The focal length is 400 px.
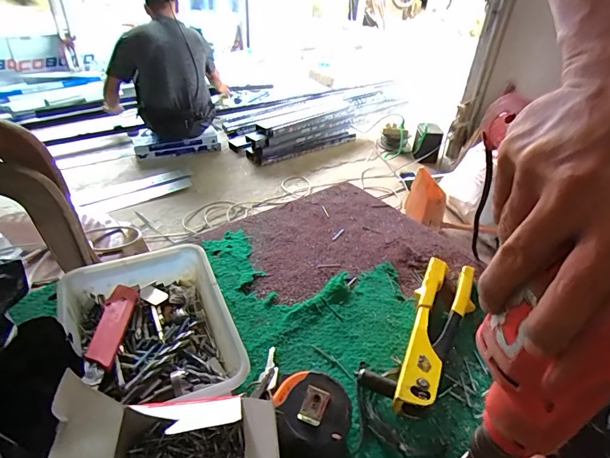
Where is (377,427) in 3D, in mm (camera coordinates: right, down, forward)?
(70, 193, 388)

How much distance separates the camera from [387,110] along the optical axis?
2.797 m

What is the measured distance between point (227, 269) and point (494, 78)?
193.3 cm

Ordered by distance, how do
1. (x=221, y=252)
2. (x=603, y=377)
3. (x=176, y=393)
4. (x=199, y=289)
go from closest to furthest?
(x=603, y=377) < (x=176, y=393) < (x=199, y=289) < (x=221, y=252)

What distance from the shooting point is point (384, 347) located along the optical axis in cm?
47.4

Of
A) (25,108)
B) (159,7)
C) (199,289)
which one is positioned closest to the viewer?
(199,289)

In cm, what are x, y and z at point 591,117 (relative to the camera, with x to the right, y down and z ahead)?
(14.1, -5.5, 19.8)

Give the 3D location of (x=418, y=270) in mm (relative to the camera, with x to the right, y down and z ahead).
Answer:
(166, 60, 585)

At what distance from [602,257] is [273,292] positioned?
40.2 cm

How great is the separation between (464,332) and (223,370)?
28.5 centimetres

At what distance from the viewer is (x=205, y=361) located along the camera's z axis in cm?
42.9

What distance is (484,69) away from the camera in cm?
195.4

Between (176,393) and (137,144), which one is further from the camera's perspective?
(137,144)

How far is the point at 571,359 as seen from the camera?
0.205 metres

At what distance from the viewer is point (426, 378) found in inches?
16.29

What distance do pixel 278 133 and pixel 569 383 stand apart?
1.985 m

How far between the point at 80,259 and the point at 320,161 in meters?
1.583

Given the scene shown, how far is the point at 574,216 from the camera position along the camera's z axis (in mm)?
192

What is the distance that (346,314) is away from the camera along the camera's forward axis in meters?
0.506

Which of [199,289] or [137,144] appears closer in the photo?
[199,289]

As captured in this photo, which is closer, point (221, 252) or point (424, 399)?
point (424, 399)

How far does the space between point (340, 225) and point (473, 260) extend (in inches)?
8.37

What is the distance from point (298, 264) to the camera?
0.583m
